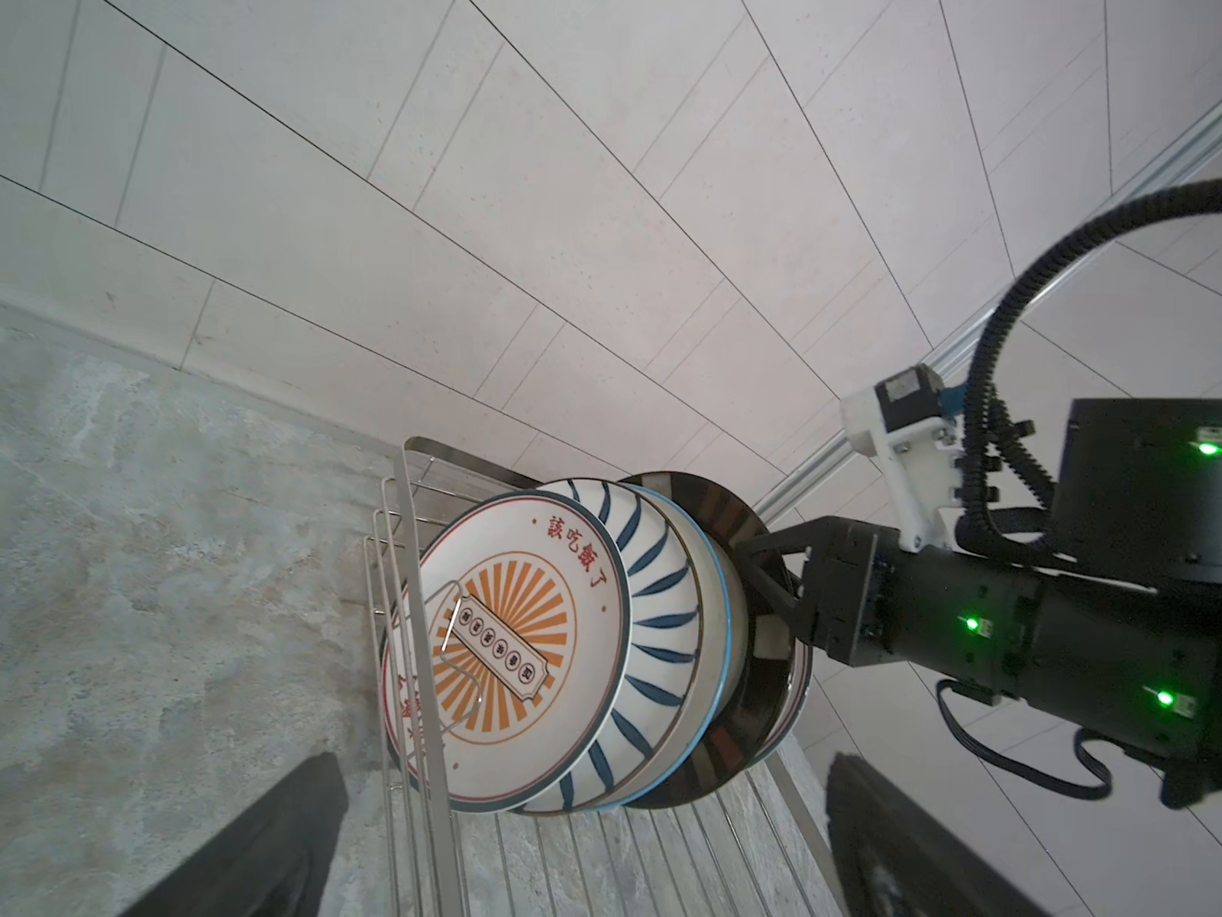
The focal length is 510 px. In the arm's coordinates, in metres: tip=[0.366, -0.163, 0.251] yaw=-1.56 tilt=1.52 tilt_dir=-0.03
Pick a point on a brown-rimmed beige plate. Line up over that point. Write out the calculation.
Brown-rimmed beige plate: at (715, 509)
Going straight down, the gripper lands: below the image
Error right in the image ~ 0.152 m
Error up in the image ~ 0.266 m
Image right, in the arm's axes = (cos(yaw), sin(yaw)) = (cos(-1.56), sin(-1.56)) = (0.011, -1.000)
Image up, in the arm's axes = (-sin(yaw), cos(yaw)) = (1.000, 0.011)
Move = error right * image right + error up * image up = 0.152 * (0.011, -1.000) + 0.266 * (1.000, 0.011) = (0.268, -0.149) m
New position = tip + move = (0.366, -0.163) + (0.268, -0.149) = (0.634, -0.312) m
Distance to move = sqrt(0.268**2 + (-0.149)**2) = 0.307 m
Lined up before moving (within 0.02 m)? 0.307 >= 0.02, so no
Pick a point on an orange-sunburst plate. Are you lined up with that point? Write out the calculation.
Orange-sunburst plate: at (509, 635)
Going straight down, the gripper lands: below the image
Error right in the image ~ 0.058 m
Error up in the image ~ 0.180 m
Image right, in the arm's axes = (cos(yaw), sin(yaw)) = (cos(-1.56), sin(-1.56)) = (0.011, -1.000)
Image up, in the arm's axes = (-sin(yaw), cos(yaw)) = (1.000, 0.011)
Move = error right * image right + error up * image up = 0.058 * (0.011, -1.000) + 0.180 * (1.000, 0.011) = (0.181, -0.056) m
New position = tip + move = (0.366, -0.163) + (0.181, -0.056) = (0.547, -0.219) m
Distance to move = sqrt(0.181**2 + (-0.056)**2) = 0.189 m
Lined up (within 0.02 m)? 0.189 >= 0.02, so no
